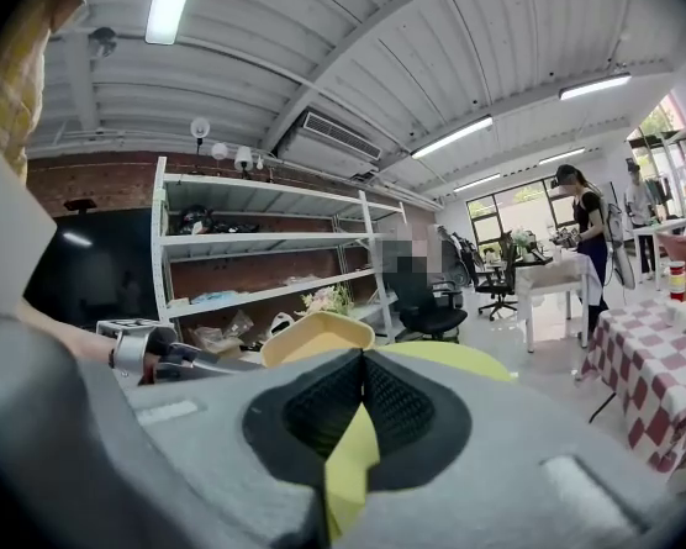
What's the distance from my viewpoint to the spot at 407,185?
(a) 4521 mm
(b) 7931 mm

(a)

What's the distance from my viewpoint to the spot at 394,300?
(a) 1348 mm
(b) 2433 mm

(b)

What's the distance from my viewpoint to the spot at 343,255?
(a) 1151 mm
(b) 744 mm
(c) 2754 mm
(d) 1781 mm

(c)

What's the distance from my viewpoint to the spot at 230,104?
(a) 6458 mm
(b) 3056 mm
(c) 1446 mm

(c)

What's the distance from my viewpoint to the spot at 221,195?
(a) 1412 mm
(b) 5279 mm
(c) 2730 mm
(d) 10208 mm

(a)

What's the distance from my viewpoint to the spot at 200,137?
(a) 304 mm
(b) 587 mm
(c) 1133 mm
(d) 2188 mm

(c)

